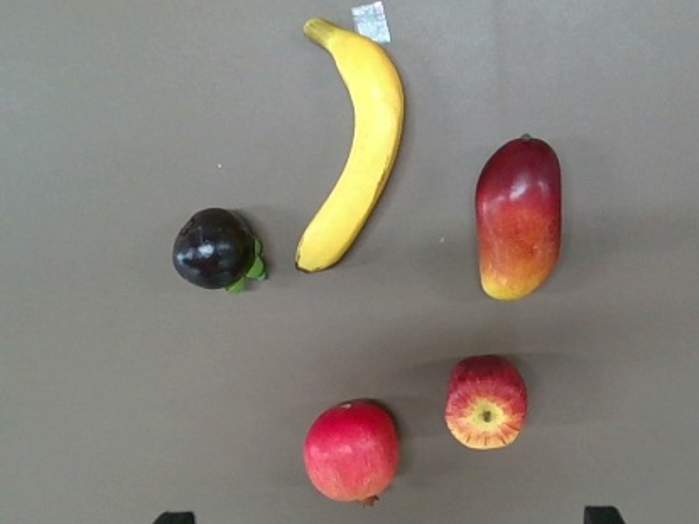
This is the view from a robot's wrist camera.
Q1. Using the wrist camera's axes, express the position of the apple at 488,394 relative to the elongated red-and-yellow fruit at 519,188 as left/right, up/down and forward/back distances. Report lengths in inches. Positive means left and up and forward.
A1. (+0.7, -5.9, +1.4)

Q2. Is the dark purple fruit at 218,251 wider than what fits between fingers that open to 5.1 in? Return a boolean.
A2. false

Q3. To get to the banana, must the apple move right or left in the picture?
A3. left

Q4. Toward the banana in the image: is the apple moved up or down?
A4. up

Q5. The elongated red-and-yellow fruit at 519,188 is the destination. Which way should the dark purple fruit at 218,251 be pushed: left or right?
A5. right

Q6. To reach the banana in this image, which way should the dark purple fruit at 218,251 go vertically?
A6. up

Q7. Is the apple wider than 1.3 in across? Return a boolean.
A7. true

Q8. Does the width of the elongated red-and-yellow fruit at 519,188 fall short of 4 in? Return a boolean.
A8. true

